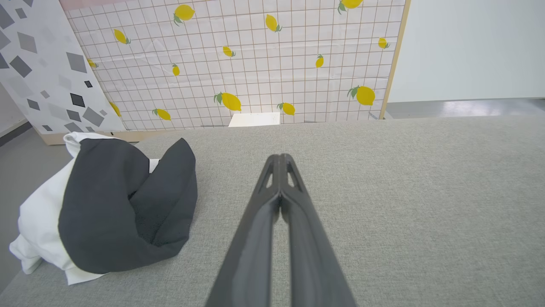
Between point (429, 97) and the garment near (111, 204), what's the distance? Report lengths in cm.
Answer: approx. 126.5 centimetres
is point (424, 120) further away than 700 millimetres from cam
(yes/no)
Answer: no
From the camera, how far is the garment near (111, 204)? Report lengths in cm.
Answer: approx. 18.2 centimetres
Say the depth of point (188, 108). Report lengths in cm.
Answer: approx. 93.4 centimetres
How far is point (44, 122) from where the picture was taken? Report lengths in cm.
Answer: approx. 100.6 centimetres
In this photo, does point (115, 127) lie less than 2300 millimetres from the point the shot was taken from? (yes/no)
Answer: yes
